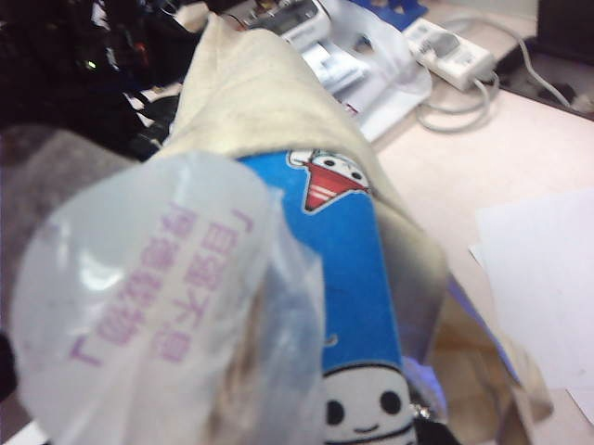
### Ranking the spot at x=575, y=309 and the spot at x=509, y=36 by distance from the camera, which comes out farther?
the spot at x=509, y=36

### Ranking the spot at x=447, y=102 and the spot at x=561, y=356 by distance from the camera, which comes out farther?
the spot at x=447, y=102

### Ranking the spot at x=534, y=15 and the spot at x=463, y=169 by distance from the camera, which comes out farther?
the spot at x=534, y=15

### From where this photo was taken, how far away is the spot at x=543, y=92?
58.2 cm

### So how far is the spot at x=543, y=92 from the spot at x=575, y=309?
32.9 cm

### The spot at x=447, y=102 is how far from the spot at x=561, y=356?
41.3 cm

